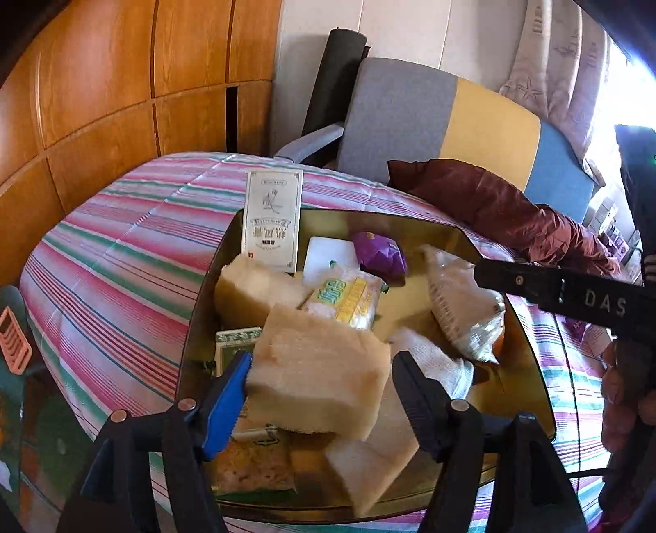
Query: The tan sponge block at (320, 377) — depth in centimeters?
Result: 10.4
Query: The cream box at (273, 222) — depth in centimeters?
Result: 21.3
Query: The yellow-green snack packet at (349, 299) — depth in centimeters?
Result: 18.5
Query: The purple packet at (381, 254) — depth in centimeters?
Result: 25.7
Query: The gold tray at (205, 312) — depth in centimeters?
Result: 17.6
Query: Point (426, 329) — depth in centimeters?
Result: 22.6
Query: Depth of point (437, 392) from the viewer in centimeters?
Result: 7.8
